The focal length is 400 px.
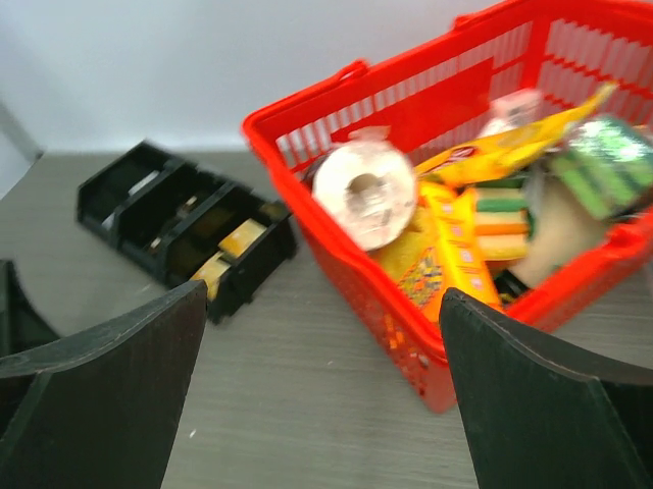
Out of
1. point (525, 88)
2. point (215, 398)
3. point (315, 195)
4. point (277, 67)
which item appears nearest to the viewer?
point (315, 195)

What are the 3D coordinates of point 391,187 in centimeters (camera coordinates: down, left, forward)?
(-5.0, -5.6, 35.4)

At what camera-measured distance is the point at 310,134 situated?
44.4cm

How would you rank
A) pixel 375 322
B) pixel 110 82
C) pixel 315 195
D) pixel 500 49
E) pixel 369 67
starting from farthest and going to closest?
pixel 110 82 → pixel 500 49 → pixel 369 67 → pixel 375 322 → pixel 315 195

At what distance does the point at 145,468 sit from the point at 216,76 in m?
0.724

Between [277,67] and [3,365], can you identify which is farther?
[277,67]

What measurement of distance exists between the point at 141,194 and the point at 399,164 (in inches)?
16.92

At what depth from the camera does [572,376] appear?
6.8 centimetres

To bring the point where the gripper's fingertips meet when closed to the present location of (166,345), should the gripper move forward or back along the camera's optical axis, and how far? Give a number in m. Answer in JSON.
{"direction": "back", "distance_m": 0.035}

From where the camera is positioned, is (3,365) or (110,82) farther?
(110,82)

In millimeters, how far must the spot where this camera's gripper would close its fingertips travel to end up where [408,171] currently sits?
238

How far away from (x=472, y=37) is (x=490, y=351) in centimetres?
48.0

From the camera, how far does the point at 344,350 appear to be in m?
0.477

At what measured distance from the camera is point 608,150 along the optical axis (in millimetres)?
339

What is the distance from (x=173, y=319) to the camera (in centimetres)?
11.9

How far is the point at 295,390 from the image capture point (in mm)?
456

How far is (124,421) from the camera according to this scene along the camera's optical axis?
0.299 feet

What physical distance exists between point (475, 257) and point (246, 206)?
375mm

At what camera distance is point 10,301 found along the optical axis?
35.3 centimetres

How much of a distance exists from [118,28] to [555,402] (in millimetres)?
819

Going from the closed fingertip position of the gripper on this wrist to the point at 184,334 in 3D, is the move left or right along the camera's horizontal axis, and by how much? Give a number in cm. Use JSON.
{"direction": "left", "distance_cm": 4.3}

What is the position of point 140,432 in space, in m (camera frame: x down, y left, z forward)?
(0.047, 0.047, 0.099)

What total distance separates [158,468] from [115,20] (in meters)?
0.766

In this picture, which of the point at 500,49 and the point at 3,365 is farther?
the point at 500,49

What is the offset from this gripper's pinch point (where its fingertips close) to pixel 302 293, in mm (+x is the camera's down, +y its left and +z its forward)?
(49, 31, 388)

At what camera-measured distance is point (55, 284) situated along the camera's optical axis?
0.617 m

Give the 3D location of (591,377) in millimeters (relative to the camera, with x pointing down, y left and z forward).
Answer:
(22, -43, 65)
